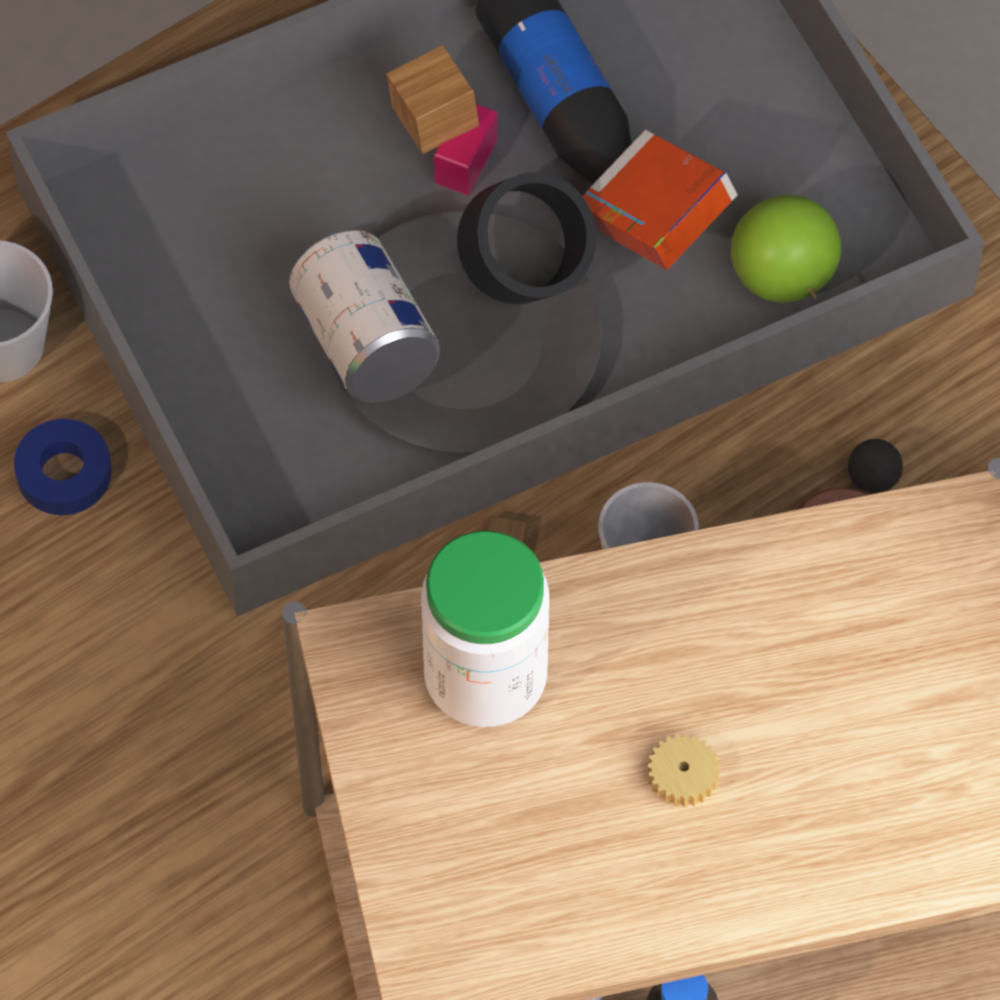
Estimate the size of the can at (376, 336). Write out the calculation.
Physical size ≈ 12.8 cm
Edges: (320, 239), (408, 392)
Apparent size = √((408 − 320)² + (392 − 239)²) = 177 px
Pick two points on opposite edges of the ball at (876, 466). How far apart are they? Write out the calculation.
Physical size ≈ 3.9 cm
Edges: (848, 466), (902, 466)
Apparent size = 902 − 848 = 54 px
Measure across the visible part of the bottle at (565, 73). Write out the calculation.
Physical size ≈ 6.0 cm
Edges: (524, 99), (592, 58)
Apparent size = √((592 − 524)² + (99 − 58)²) = 79 px
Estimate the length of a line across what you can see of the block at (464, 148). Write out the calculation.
Physical size ≈ 6.6 cm
Edges: (445, 186), (486, 108)
Apparent size = √((486 − 445)² + (186 − 108)²) = 88 px
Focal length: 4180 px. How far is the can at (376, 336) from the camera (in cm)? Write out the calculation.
Distance from the camera = focal length × physical size ÷ apparent size = 4180 × 12.8 ÷ 177 = 302.3 cm
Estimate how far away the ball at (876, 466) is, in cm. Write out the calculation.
Distance from the camera = focal length × physical size ÷ apparent size = 4180 × 3.9 ÷ 54 = 301.9 cm
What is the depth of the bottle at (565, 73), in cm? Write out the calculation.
Distance from the camera = focal length × physical size ÷ apparent size = 4180 × 6.0 ÷ 79 = 317.5 cm
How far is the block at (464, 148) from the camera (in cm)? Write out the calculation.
Distance from the camera = focal length × physical size ÷ apparent size = 4180 × 6.6 ÷ 88 = 313.5 cm
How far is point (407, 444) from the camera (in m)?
3.035
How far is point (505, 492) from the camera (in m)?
3.008
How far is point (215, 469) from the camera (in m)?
3.025
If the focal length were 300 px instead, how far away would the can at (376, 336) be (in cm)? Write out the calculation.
Distance from the camera = focal length × physical size ÷ apparent size = 300 × 12.8 ÷ 177 = 21.7 cm
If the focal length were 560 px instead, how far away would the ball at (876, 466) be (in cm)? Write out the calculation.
Distance from the camera = focal length × physical size ÷ apparent size = 560 × 3.9 ÷ 54 = 40.4 cm
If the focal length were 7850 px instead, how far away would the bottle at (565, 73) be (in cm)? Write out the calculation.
Distance from the camera = focal length × physical size ÷ apparent size = 7850 × 6.0 ÷ 79 = 596.2 cm
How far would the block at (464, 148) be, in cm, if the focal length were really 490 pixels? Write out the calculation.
Distance from the camera = focal length × physical size ÷ apparent size = 490 × 6.6 ÷ 88 = 36.8 cm
